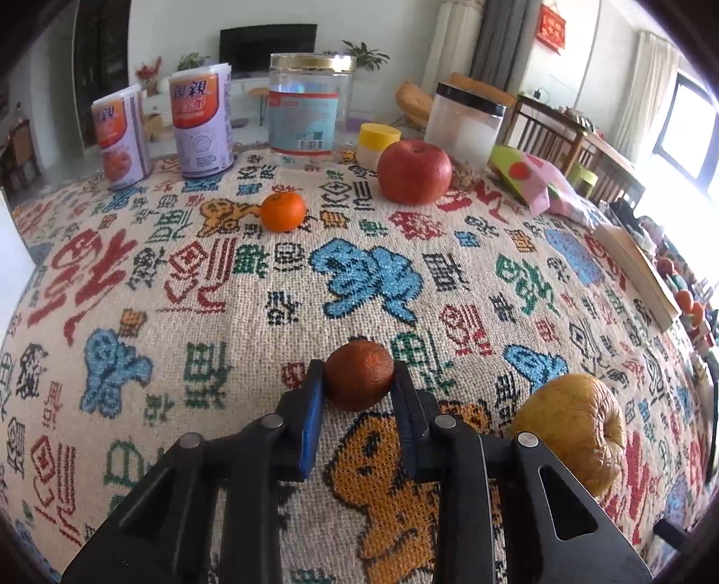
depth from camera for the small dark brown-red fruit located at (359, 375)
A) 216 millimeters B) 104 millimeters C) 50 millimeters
B

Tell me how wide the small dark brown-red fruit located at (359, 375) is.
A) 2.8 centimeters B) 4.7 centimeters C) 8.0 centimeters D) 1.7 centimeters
A

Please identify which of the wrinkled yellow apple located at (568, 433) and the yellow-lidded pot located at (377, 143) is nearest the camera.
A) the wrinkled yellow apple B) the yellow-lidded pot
A

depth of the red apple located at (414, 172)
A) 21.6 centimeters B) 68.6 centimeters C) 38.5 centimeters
A

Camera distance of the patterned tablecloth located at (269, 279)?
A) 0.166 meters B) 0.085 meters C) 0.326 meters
A

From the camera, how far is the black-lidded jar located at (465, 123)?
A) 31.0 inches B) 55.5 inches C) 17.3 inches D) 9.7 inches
D

